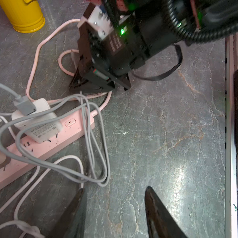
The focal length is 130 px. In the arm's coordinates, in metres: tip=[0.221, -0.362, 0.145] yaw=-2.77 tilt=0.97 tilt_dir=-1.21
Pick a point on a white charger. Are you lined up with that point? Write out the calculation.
White charger: pixel (38, 121)
Where the gripper would land, going straight down: (114, 195)
Offset right in the image: about -0.103 m
Offset up in the image: about 0.081 m
Image right, in the arm's axes = (cos(yaw), sin(yaw)) = (cos(-2.77), sin(-2.77)) = (-0.932, -0.363)
Image up, in the arm's axes = (-sin(yaw), cos(yaw)) = (0.363, -0.932)
Move = offset right * image right + offset up * image up = -0.103 * (-0.932, -0.363) + 0.081 * (0.363, -0.932) = (0.125, -0.038) m
New position = tip + move = (0.221, -0.362) + (0.125, -0.038) = (0.346, -0.400) m
Distance to move = sqrt(0.125^2 + (-0.038)^2) = 0.131 m
Lined up (within 0.02 m)? 0.131 >= 0.02, so no
